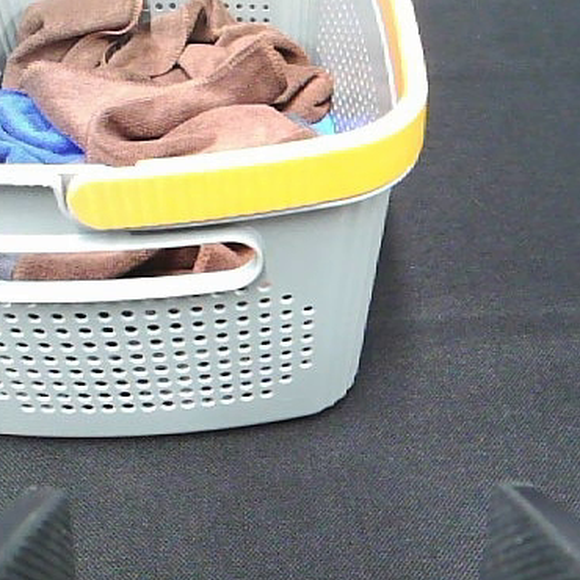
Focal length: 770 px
What about the blue cloth at (7,126), within 570 mm of the jaw tips? (Y/N) -> Y
Estimate the left/right move needed to align the gripper with the grey perforated basket at (140,336). -> 58 mm left
Would a 120 mm advance of the TCP along its approach vector fall short of the grey perforated basket at (140,336)? (Y/N) -> Y
